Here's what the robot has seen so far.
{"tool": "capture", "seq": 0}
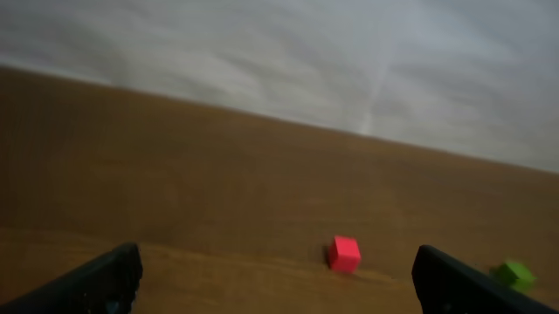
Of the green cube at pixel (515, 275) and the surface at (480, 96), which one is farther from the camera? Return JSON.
{"result": "surface at (480, 96)"}

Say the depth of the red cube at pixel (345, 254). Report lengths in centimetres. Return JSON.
{"result_cm": 30.5}

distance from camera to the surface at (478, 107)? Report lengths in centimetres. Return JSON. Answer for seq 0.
{"result_cm": 63.7}

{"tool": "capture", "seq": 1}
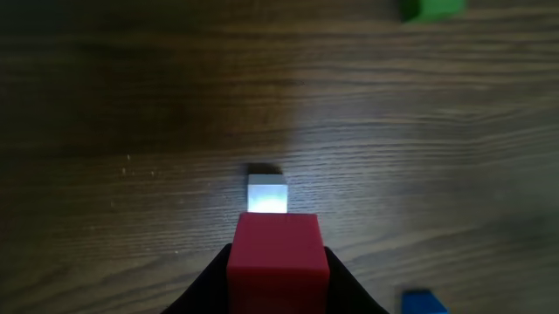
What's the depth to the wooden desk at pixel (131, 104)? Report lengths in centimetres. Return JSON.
{"result_cm": 19.8}

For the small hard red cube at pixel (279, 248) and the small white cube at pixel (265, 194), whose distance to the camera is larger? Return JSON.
{"result": "small white cube"}

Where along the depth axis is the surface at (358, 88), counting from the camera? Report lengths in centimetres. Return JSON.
{"result_cm": 20.6}

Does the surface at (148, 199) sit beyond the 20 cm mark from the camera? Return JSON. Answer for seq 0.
{"result": true}

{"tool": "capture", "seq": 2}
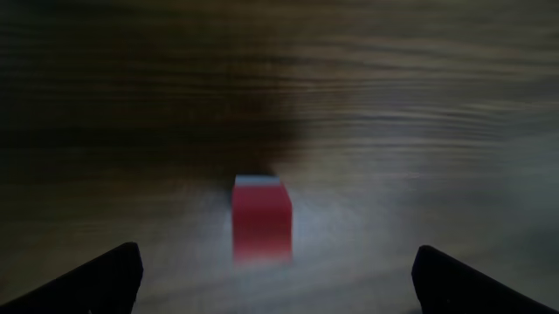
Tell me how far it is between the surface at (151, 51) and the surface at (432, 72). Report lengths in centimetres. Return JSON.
{"result_cm": 16.2}

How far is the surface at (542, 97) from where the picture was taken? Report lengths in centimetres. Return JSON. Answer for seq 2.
{"result_cm": 18.0}

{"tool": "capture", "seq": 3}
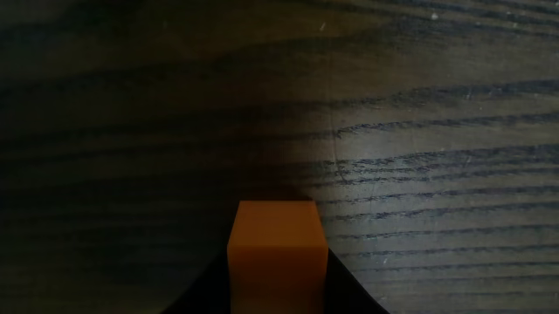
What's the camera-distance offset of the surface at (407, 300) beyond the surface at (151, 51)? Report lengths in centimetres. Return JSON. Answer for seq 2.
{"result_cm": 5.3}

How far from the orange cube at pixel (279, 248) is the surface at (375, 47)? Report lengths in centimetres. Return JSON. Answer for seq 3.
{"result_cm": 6.5}

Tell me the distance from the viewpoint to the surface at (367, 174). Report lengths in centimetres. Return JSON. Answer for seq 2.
{"result_cm": 17.7}

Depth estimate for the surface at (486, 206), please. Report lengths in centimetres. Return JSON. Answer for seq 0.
{"result_cm": 51.3}

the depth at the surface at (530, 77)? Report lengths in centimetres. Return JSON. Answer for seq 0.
{"result_cm": 60.1}

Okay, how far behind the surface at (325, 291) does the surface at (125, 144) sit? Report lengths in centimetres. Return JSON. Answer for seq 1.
{"result_cm": 13.3}

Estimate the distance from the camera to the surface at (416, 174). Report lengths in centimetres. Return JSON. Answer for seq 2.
{"result_cm": 18.1}

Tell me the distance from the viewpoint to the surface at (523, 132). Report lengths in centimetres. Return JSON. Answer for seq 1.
{"result_cm": 22.0}

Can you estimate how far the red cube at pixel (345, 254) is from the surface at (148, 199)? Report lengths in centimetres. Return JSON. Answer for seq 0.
{"result_cm": 23.8}

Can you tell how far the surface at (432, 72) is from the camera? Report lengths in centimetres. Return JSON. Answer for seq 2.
{"result_cm": 16.9}

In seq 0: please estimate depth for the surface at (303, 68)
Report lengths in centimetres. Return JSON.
{"result_cm": 58.5}

